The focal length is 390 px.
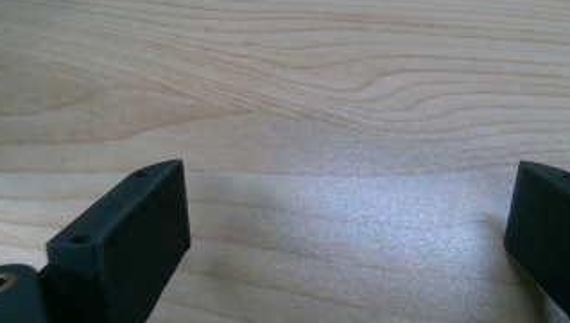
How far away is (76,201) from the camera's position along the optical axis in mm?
93

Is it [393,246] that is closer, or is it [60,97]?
[393,246]

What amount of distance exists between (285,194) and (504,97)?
5.9 centimetres

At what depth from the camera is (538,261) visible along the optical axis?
6.3 centimetres

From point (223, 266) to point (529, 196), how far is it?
59mm

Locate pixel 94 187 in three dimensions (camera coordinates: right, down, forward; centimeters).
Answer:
(-4.5, 0.6, 9.4)

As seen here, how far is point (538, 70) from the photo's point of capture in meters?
0.095

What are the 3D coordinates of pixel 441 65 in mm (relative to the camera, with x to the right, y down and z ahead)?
(42, -25, 100)

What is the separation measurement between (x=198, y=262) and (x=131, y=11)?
0.285ft

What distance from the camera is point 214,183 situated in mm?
91

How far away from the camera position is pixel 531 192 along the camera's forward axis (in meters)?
0.064

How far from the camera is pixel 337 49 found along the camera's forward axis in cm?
10.7

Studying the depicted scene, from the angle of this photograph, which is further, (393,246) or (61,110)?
(61,110)

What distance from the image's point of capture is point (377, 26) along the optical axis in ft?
0.360

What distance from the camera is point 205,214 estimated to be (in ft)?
0.287

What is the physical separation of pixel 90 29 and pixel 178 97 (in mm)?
44

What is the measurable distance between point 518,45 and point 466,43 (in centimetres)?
1.4

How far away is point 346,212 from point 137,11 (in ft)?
0.307

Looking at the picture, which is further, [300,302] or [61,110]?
[61,110]

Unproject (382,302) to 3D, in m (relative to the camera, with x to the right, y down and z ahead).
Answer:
(0.019, 0.027, 0.074)

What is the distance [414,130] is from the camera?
9.1 centimetres
